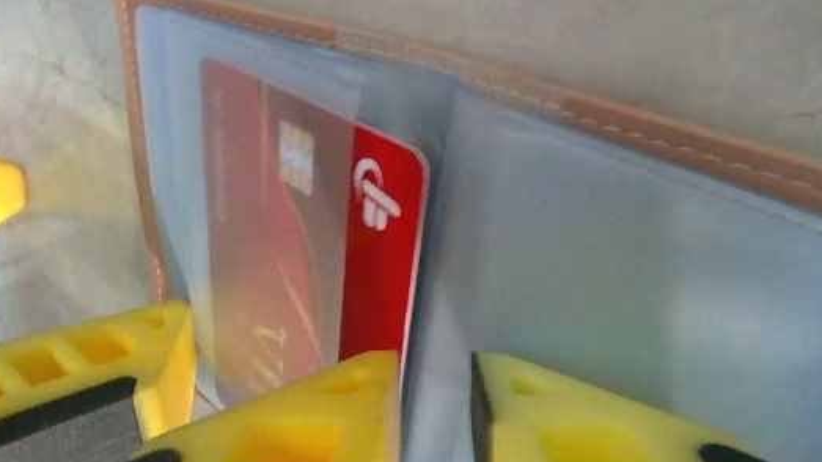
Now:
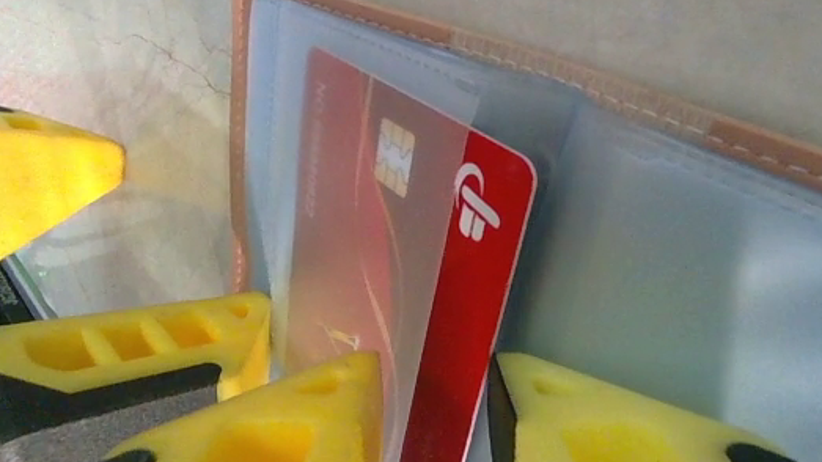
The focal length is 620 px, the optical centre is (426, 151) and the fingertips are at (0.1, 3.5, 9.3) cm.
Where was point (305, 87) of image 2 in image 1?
[201, 95]
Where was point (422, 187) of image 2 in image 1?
[325, 184]
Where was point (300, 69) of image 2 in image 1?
[194, 78]
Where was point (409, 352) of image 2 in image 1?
[331, 341]
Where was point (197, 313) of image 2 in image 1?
[110, 329]
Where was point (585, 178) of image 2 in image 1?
[468, 162]
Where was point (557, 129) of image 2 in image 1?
[439, 117]
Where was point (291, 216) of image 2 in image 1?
[203, 222]
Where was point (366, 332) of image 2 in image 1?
[290, 325]
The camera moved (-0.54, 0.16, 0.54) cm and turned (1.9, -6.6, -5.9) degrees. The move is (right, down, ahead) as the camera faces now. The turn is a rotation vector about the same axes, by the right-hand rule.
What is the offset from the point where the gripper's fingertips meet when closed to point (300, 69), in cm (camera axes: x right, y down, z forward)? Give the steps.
Match in image 1: (194, 78)
Lens distortion: small
With the camera's turn undone = (194, 78) rotated by (-1.9, 6.6, 5.9) degrees = (280, 82)
Shift in x = 280 - 300 = -20 px
Pixels from centre = 280 - 426 = -146 px
Depth = (focal length * move right - pixels from centre * move ahead) / shift = (620 * (-0.54) - (-146) * 0.54) / (-20) = (-334.8 - (-78.84)) / (-20) = -255.96 / (-20) = 12.8 cm
Right of the camera = (x - centre x) * depth / focal length = (300 - 426) * 12.8 / 620 = -2.6 cm
Down from the camera = (y - centre y) * depth / focal length = (69 - 151) * 12.8 / 620 = -1.7 cm
Offset = (right, down, depth) - fingertips = (-2.6, -1.7, 12.8) - (0.1, 3.5, 9.3) = (-2.7, -5.2, 3.5) cm
Between the fingers? no
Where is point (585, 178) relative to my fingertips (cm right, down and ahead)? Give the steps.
Match in image 1: (468, 162)
Lens distortion: small
With the camera's turn undone = (468, 162) rotated by (-1.9, 6.6, 5.9) degrees = (538, 191)
Shift in x = 538 - 585 = -47 px
Pixels from centre = 538 - 426 = 112 px
Depth = (focal length * move right - pixels from centre * move ahead) / shift = (620 * (-0.54) - 112 * 0.54) / (-47) = (-334.8 - 60.48) / (-47) = -395.28 / (-47) = 8.4 cm
Right of the camera = (x - centre x) * depth / focal length = (585 - 426) * 8.4 / 620 = 2.2 cm
Down from the camera = (y - centre y) * depth / focal length = (178 - 151) * 8.4 / 620 = 0.4 cm
Offset = (right, down, depth) - fingertips = (2.2, 0.4, 8.4) - (0.1, 3.5, 9.3) = (2.1, -3.1, -0.9) cm
Between the fingers? no
